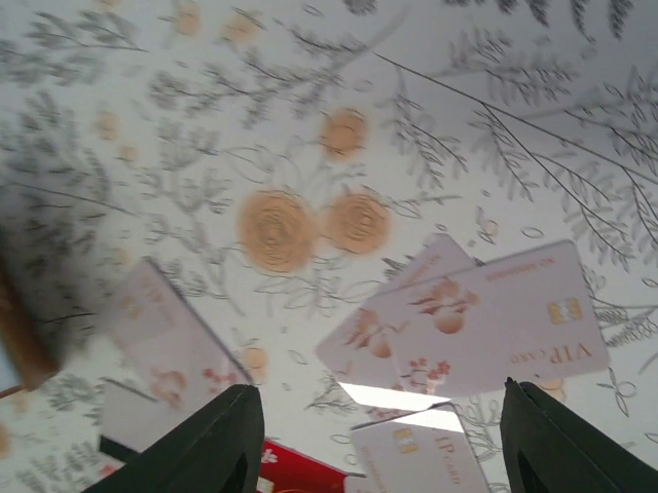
1. Where's the pale VIP card near (413,451) relative to the claw, left or right?
right
2. How far in the gripper's pointing direction does the red card near (293,472) lie beyond the fingertips? Report lengths in m. Number only.
0.082
3. I need the approach-axis distance from the fingertips to the pale VIP card near (413,451). Report lengths in m. Number only.
0.073
4. Lateral offset, tool tip to the red card near (293,472)? Report lengths in m. Number only. Positive means right.
-0.048
